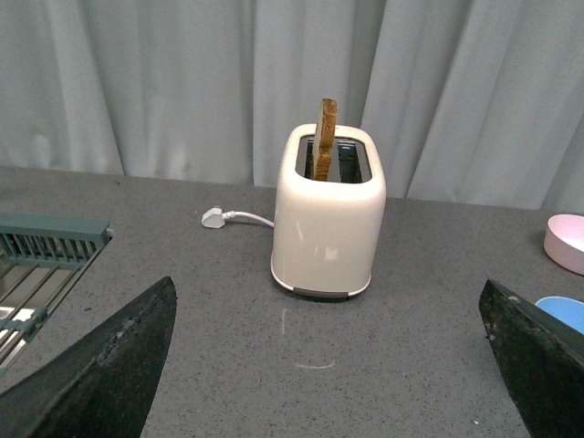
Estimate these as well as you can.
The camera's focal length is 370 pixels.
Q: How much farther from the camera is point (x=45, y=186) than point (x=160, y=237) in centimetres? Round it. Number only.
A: 12
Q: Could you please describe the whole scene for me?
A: A cream-coloured toaster with a brown slice sticking out of its top stands on a dark grey speckled surface, with its white cord and plug behind it. A grey-green rack is at the left, and a pink item and a blue item are partly visible at the right. Pale grey curtains hang in the background, and two dark gripper fingers reach in from the lower sides.
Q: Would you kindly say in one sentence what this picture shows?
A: It shows a cream toaster holding a brown slice on a dark grey surface, with a rack to the left, pink and blue items to the right, and grey curtains behind.
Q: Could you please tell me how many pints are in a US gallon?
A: Eight pints
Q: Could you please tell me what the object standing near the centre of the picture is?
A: A cream-coloured toaster
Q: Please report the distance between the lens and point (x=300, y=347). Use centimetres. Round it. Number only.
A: 42
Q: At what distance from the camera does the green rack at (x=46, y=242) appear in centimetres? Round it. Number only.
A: 59
